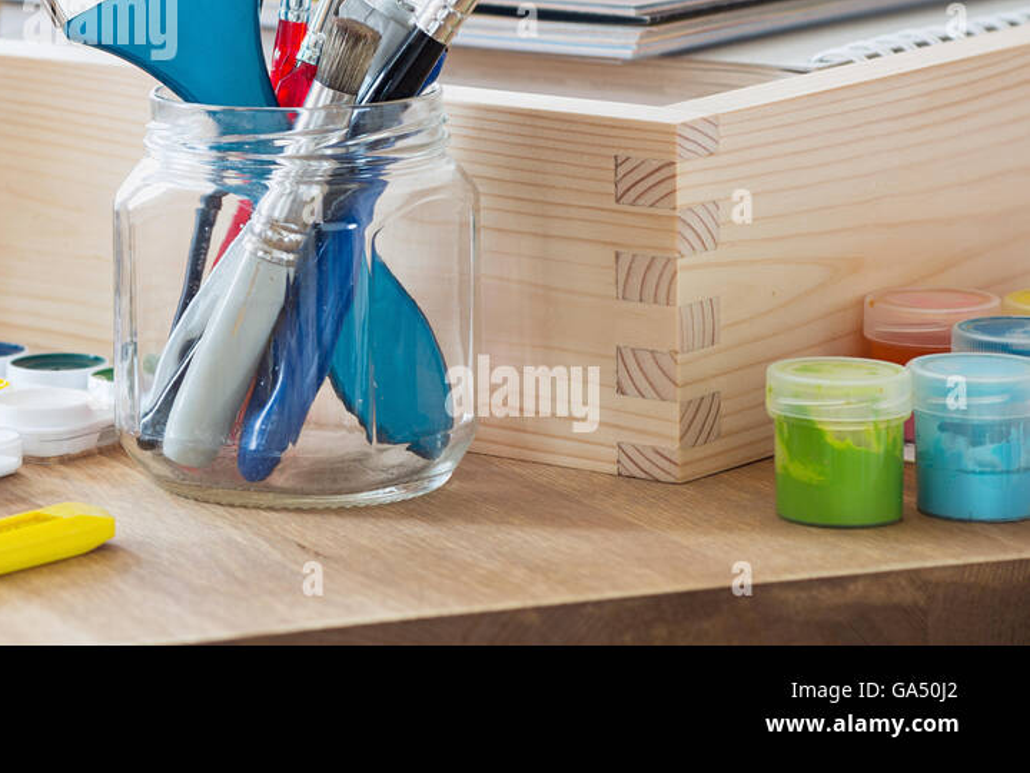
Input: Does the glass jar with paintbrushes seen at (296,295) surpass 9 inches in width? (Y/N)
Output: N
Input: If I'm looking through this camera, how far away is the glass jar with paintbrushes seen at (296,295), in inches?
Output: around 36.3 inches
